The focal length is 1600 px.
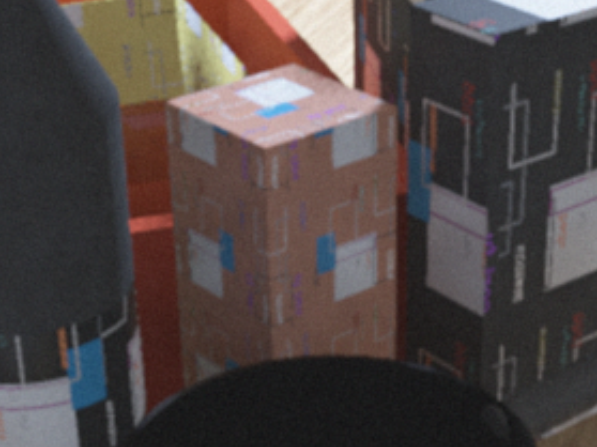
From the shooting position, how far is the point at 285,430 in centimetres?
72.4

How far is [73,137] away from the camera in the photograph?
1.942ft

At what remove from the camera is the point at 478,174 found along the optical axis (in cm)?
72.8

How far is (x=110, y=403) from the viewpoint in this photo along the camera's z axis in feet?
2.117

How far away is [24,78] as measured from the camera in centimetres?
58.4

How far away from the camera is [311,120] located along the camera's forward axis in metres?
0.695

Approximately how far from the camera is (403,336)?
0.844m
